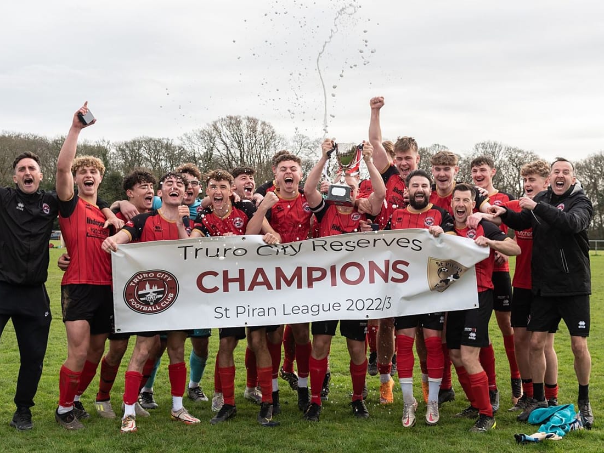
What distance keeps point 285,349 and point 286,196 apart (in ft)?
7.99

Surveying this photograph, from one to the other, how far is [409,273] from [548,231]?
156cm

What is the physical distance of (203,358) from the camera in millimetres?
7344

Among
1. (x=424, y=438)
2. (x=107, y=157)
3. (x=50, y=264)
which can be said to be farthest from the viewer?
(x=107, y=157)

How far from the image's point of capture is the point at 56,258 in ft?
107

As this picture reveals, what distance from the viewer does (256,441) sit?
18.4ft

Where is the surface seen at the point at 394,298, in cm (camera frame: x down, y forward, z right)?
(77, 630, 100)

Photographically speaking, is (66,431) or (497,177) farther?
(497,177)

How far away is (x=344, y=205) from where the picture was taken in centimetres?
669

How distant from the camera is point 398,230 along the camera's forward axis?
632cm

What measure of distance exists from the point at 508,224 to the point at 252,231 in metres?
2.81

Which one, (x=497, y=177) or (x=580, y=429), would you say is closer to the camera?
(x=580, y=429)

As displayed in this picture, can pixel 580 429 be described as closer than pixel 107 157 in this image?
Yes

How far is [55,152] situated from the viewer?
54.4 meters

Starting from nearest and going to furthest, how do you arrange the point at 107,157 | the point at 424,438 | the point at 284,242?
the point at 424,438 < the point at 284,242 < the point at 107,157

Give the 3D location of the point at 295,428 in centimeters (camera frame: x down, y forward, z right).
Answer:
(211, 611, -7)

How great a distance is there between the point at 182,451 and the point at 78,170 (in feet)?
10.6

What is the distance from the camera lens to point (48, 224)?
6.11 meters

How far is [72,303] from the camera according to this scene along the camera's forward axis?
19.9 feet

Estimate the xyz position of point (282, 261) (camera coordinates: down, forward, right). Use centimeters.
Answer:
(38, 643, -21)

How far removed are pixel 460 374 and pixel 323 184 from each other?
8.80ft

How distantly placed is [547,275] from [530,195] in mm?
1494

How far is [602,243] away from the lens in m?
49.8
